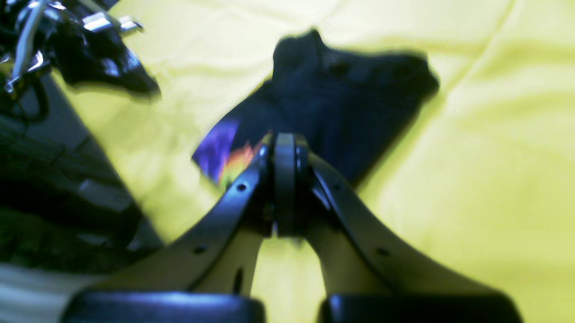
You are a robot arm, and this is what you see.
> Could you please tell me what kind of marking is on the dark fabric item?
A blurry, multicoloured print
> Depth estimate for the T-shirt at pixel [346, 107], please. Use metres. Just the number.
0.283
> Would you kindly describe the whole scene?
A dark piece of clothing with a colourful print lies on a wrinkled yellow cloth, with a black gripper in front of it. Another dark device reaches in at the upper left, and a dark area with blurry grey shapes is visible at the lower left.
> Give the depth of the spot at [205, 125] relative to the camera. Use metres. Just the number.
0.338
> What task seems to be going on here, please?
Handling or folding a garment
> Can you tell me whether the spot at [124, 309] or the spot at [501, 237] is closer to the camera?
spot at [124, 309]
